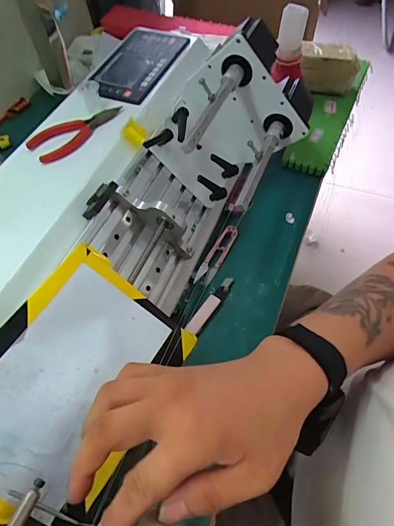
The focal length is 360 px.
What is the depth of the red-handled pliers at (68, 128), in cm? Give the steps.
Edges: (31, 151), (120, 106)
Actual size across the view ≈ 12.0 cm
Size in the image = √((120 − 31)² + (151 − 106)²) = 100 px
Depth = focal length × actual size / size in the image = 360 × 12.0 / 100 = 43.2 cm
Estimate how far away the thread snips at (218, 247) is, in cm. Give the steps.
Edges: (231, 225), (194, 284)
Actual size across the view ≈ 9.3 cm
Size in the image = √((231 − 194)² + (284 − 225)²) = 70 px
Depth = focal length × actual size / size in the image = 360 × 9.3 / 70 = 47.8 cm
